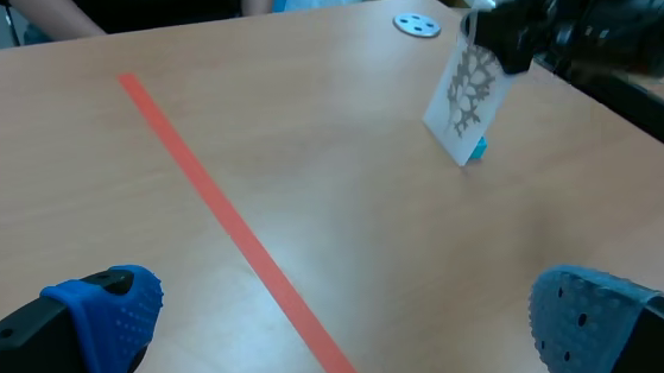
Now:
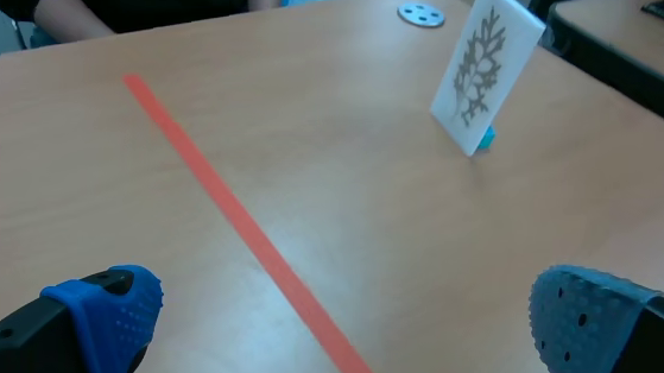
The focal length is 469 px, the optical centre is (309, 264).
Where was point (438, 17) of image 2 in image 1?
[434, 27]
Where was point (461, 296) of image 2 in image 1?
[451, 304]
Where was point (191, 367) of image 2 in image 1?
[181, 370]
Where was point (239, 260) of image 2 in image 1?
[231, 264]
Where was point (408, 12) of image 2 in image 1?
[403, 22]
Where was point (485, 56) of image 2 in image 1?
[478, 68]
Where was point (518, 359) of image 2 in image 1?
[506, 367]
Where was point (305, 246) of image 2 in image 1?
[298, 251]
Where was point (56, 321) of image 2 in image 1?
on the gripper
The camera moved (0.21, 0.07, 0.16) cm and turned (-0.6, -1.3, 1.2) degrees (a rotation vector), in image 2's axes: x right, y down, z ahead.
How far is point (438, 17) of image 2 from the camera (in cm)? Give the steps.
In image 1: (434, 27)
Lens distortion: small
Corrected for the turn = (434, 27) rotated by (0.6, 1.3, -1.2) degrees = (441, 17)
Shift in x = 441 - 438 = 3 px, too small to triangulate
Depth: about 68.1 cm
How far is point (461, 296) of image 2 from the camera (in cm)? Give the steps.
In image 1: (451, 304)
Lens distortion: small
Corrected for the turn = (451, 304) rotated by (0.6, 1.3, -1.2) degrees = (463, 296)
Shift in x = 463 - 461 = 2 px, too small to triangulate
Depth: about 38.3 cm
